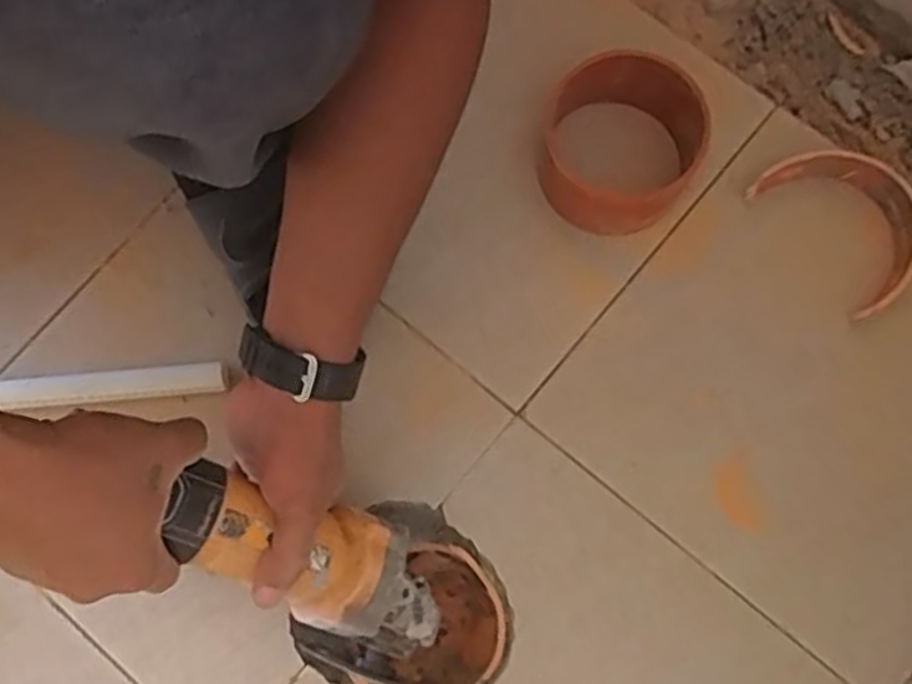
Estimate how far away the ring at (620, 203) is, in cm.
54.7
